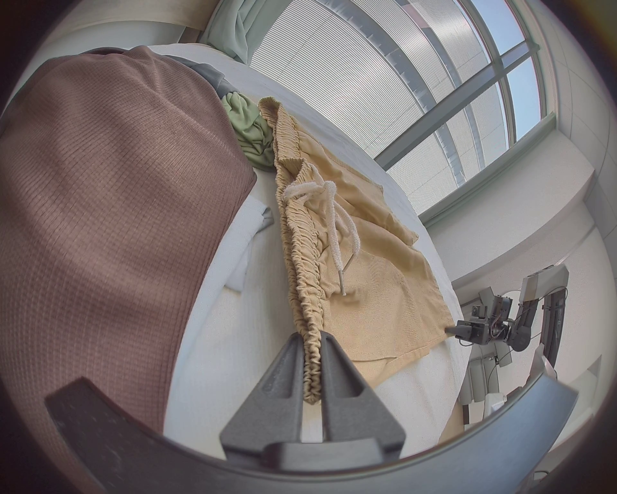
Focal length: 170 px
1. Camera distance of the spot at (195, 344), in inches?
Roughly 2.8 inches from the viewpoint.
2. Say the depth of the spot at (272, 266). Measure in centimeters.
It's roughly 13.5 centimeters from the lens.
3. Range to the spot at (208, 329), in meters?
The spot at (208, 329) sits about 0.081 meters away.
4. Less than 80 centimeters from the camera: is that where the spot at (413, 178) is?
no
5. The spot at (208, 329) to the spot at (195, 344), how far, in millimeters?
Straight line: 12 millimeters.
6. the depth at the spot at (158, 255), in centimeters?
Depth: 5.9 centimeters.
